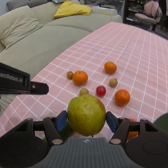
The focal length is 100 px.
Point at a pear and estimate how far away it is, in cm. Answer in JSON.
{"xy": [86, 115], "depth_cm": 11.8}
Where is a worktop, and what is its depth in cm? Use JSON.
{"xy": [148, 56], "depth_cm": 41.9}
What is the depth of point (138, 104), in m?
0.264
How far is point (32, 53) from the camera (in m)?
0.452
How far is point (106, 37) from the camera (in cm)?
53.8
